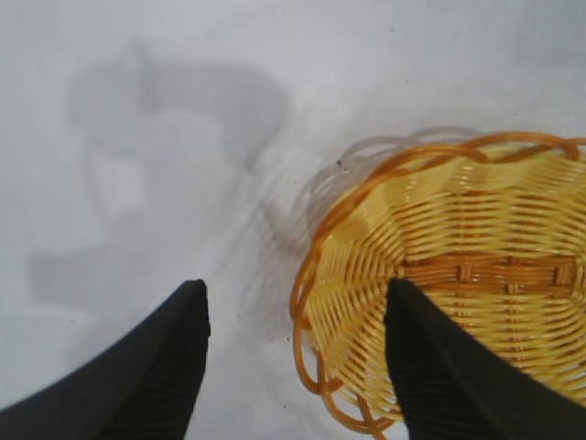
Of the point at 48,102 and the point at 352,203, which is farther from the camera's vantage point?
the point at 48,102

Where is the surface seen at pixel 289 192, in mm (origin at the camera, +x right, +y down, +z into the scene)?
(-4, -7, 208)

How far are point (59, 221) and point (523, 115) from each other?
204 mm

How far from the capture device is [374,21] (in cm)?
19.7

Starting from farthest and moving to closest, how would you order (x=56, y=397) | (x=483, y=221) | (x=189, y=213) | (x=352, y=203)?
(x=189, y=213), (x=483, y=221), (x=352, y=203), (x=56, y=397)

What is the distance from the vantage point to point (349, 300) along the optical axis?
18.1 centimetres

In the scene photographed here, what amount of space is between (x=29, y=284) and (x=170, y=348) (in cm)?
14.6

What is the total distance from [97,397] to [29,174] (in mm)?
156

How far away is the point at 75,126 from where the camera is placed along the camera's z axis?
0.639 feet

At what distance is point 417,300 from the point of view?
0.108 m

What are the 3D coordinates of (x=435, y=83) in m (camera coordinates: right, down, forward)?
(0.059, -0.053, 0.205)

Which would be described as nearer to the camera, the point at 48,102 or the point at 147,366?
the point at 147,366

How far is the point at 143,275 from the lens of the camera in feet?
0.686

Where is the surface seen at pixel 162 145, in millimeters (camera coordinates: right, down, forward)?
(-57, -26, 200)

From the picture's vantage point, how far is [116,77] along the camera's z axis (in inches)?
7.59

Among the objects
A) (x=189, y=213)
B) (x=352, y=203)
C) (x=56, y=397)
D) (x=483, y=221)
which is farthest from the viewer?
(x=189, y=213)

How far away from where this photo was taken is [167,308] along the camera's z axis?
0.102 m

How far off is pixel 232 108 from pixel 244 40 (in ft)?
0.091

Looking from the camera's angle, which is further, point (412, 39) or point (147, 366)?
point (412, 39)

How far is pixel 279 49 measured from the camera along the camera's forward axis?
19.7 cm

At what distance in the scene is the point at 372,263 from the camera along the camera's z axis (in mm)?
184

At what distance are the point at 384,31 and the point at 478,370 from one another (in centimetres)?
15.5

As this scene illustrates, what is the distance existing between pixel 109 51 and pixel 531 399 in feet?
0.612
